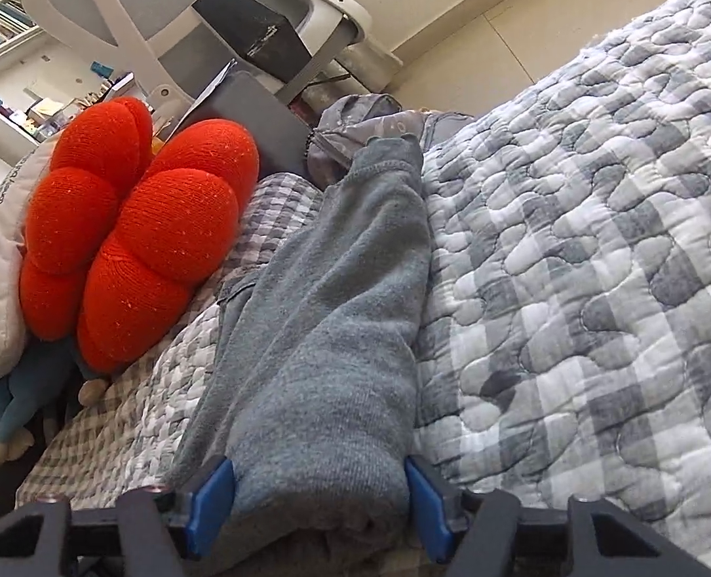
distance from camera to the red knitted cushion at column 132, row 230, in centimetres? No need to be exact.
I'd say 47 centimetres.
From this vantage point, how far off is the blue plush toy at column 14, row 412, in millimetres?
It's about 584 millimetres away.
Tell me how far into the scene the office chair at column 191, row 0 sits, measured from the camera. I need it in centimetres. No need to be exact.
81 centimetres from the camera.
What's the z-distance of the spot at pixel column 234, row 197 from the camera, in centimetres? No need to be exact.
It's roughly 51 centimetres from the lens.
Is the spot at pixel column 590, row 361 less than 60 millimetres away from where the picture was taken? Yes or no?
no
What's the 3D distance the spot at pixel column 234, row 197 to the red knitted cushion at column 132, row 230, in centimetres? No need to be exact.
I'd say 12 centimetres.
